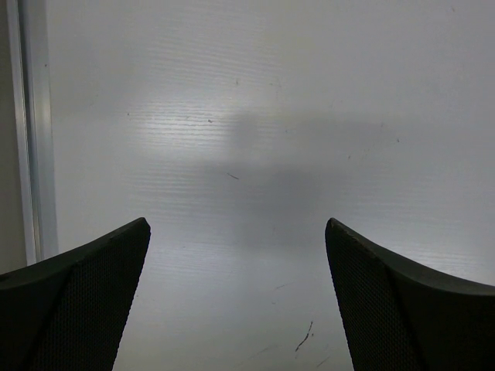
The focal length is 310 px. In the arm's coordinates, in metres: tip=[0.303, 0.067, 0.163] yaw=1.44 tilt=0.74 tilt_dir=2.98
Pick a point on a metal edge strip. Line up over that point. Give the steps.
Metal edge strip: at (26, 15)
Where the gripper would land: (237, 184)
Offset right in the image ≈ -0.194 m
Offset up in the image ≈ 0.155 m
Image right, in the arm's axes = (cos(yaw), sin(yaw)) = (cos(1.44), sin(1.44)) = (0.130, 0.991)
Image up, in the arm's axes = (-sin(yaw), cos(yaw)) = (-0.991, 0.130)
Move = offset right * image right + offset up * image up = -0.194 * (0.130, 0.991) + 0.155 * (-0.991, 0.130) = (-0.179, -0.172) m
New position = tip + move = (0.303, 0.067) + (-0.179, -0.172) = (0.124, -0.105) m
Distance to move = sqrt((-0.179)^2 + (-0.172)^2) = 0.248 m
Lined up to begin with (within 0.02 m)? 0.248 >= 0.02, so no
